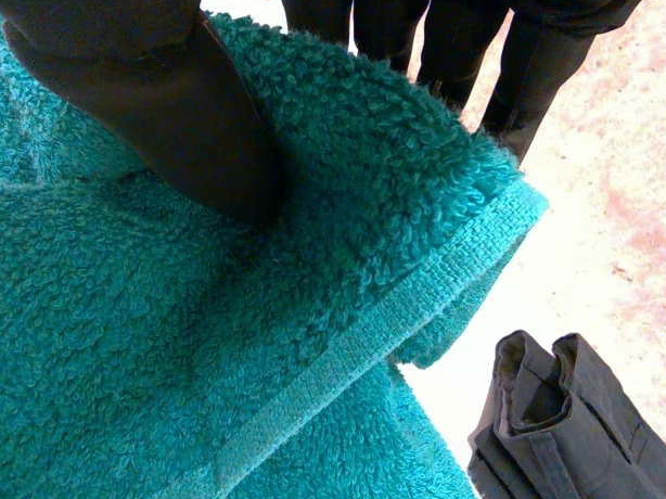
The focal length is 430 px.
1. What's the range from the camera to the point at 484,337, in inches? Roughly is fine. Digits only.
16
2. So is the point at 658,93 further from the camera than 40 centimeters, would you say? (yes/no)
Yes.
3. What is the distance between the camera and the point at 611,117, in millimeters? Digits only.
574
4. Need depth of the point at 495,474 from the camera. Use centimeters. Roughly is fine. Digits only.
27
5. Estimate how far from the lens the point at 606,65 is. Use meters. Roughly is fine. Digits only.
0.57
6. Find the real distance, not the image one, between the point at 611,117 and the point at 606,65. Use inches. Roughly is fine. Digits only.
3
